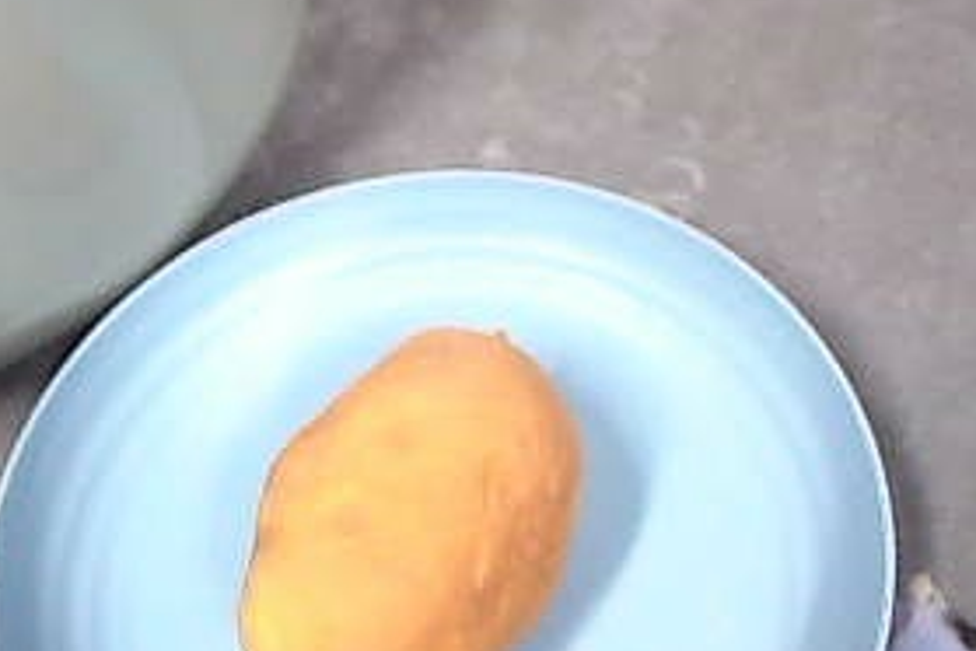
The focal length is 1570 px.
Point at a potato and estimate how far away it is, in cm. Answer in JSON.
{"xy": [421, 509], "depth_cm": 31.1}
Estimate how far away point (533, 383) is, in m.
0.334
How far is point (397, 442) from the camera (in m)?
0.318
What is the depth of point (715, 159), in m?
0.421
